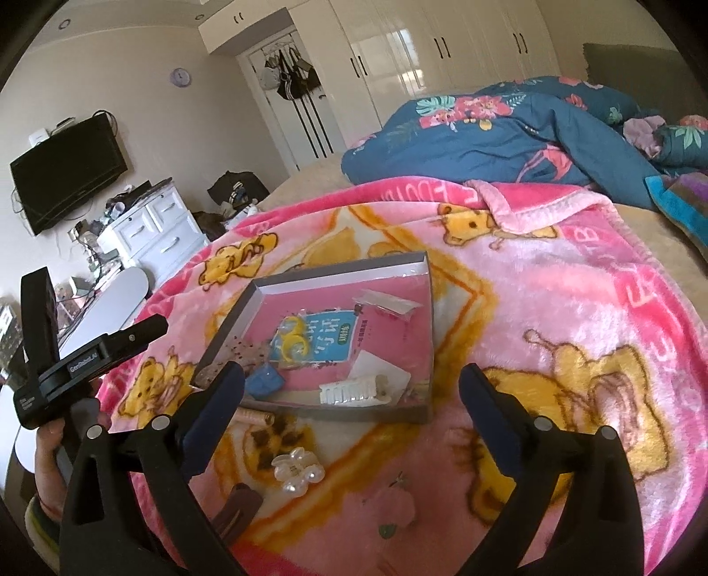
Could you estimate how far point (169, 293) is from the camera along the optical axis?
561 mm

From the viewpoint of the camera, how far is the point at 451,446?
0.195m

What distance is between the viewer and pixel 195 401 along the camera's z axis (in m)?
0.077

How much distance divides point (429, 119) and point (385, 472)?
64.6 centimetres

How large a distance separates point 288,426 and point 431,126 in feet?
2.011

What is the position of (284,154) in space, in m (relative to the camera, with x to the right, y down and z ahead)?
(-0.869, -1.765, 3.127)

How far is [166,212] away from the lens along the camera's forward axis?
1278 mm

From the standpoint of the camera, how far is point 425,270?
14.86 inches

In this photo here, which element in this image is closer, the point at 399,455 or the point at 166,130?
the point at 399,455

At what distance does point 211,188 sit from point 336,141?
1659 mm

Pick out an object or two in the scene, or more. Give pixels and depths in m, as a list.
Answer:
- pearl clip (296, 471): 0.192 m
- brown clip (236, 505): 0.174 m

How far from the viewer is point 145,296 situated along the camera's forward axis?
110.2 centimetres

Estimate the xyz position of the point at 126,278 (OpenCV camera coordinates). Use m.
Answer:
(-1.092, -0.061, 0.982)

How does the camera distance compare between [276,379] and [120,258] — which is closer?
[276,379]

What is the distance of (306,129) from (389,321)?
3311 mm

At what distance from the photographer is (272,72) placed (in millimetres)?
2327

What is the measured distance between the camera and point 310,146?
3047mm

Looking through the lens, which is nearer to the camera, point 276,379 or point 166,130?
point 276,379
